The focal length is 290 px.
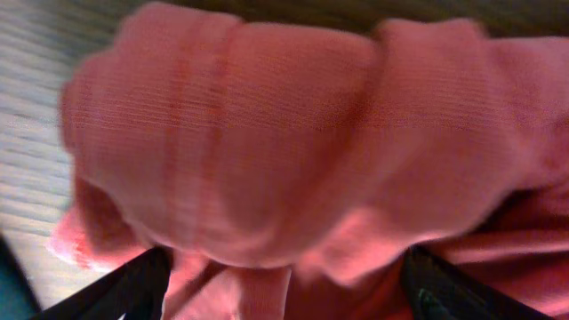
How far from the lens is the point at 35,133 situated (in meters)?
0.08

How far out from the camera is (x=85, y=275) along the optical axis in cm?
11.4

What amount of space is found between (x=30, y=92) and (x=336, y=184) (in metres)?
0.08

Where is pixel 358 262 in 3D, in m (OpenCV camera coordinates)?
(0.020, 0.029, 0.081)

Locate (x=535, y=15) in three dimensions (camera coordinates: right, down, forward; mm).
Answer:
(67, -39, 77)

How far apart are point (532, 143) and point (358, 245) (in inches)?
1.88

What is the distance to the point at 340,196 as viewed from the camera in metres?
0.07

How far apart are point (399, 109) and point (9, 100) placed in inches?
3.82

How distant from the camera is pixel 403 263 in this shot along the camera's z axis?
3.74 inches

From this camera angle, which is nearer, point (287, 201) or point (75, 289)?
point (287, 201)

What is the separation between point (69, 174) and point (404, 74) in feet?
0.32

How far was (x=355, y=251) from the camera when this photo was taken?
78mm

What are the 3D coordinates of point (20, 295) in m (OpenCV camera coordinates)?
(-0.105, 0.053, 0.112)

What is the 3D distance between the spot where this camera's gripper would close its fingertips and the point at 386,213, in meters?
0.04

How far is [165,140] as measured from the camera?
0.06 m

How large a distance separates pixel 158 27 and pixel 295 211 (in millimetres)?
50

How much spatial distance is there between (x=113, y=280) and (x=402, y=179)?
0.07 m

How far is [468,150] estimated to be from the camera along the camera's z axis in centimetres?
6.1

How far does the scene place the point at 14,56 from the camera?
70 millimetres

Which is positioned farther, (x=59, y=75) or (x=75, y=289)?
(x=75, y=289)

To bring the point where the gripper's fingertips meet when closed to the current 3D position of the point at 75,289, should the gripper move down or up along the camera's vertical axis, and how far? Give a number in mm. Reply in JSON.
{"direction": "down", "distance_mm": 20}

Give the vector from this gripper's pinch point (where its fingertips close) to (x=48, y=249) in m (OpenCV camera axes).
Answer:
(-0.087, -0.001, 0.009)

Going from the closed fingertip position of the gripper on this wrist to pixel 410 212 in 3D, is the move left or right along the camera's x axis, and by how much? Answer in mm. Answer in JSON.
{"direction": "right", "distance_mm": 30}

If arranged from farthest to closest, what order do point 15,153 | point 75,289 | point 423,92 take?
point 75,289 > point 15,153 > point 423,92

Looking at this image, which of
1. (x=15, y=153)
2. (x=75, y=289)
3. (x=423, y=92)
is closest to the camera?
(x=423, y=92)

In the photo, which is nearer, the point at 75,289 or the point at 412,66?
the point at 412,66

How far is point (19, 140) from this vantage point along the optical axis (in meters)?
0.08
